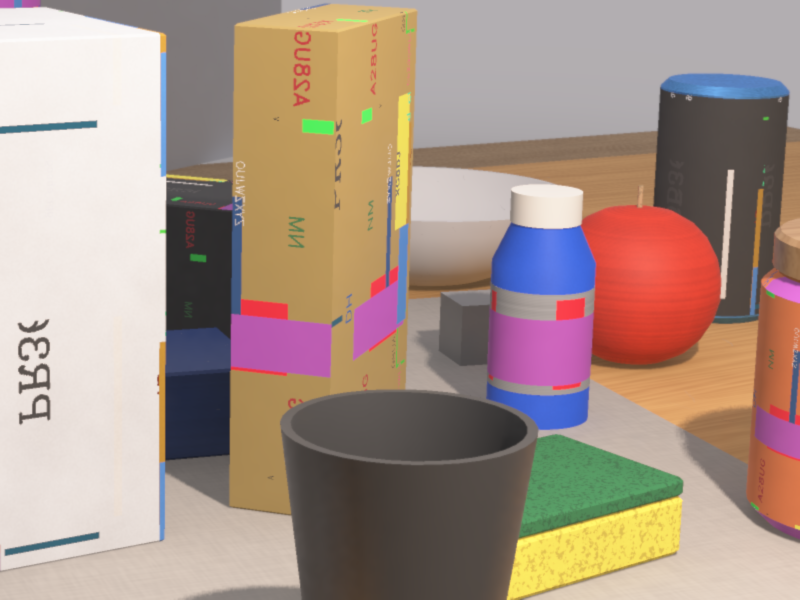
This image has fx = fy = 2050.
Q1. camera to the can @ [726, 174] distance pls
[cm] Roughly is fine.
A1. 103 cm

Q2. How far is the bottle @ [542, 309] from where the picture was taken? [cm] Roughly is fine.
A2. 84 cm

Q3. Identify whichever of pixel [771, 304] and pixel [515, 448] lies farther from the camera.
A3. Pixel [771, 304]

